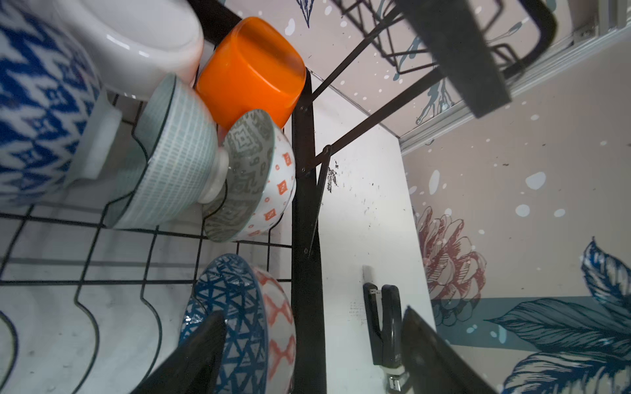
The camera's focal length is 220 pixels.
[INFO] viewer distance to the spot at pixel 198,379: 7.7 centimeters
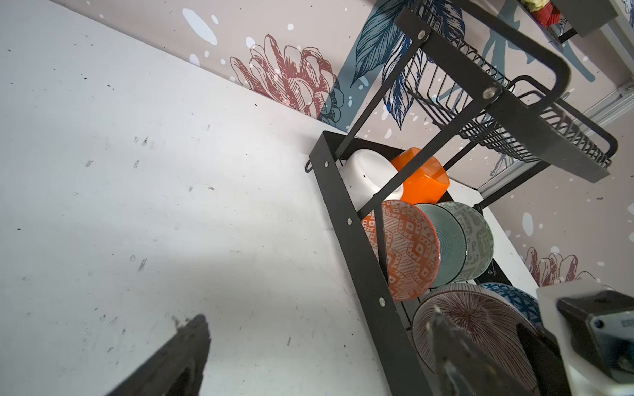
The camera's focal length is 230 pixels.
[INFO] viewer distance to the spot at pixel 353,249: 29.5 centimeters
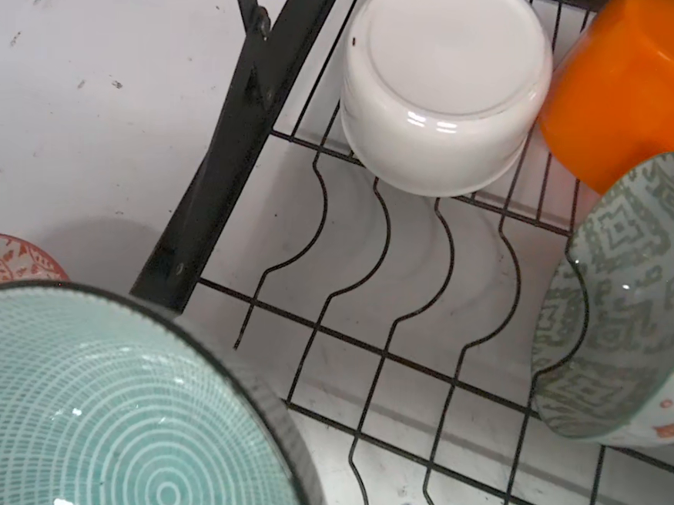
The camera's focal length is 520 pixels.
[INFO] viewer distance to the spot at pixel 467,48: 24.9 centimeters
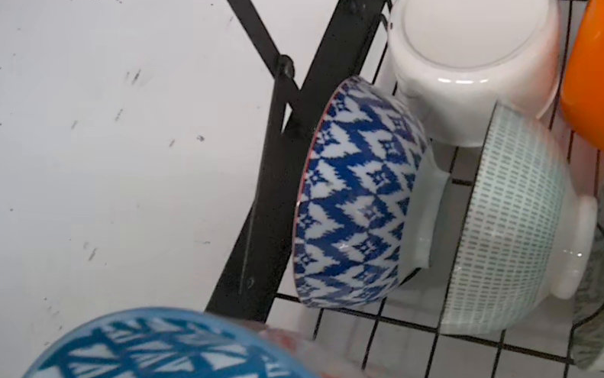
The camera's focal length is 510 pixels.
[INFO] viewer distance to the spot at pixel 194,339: 13.5 centimeters
